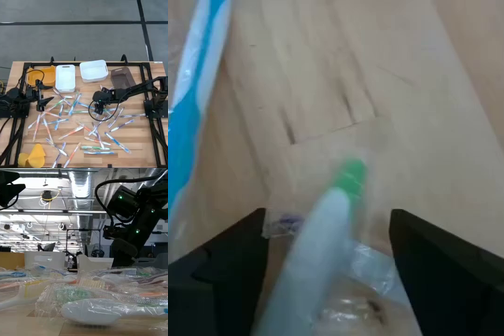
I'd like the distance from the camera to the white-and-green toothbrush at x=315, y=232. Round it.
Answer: 4 inches.
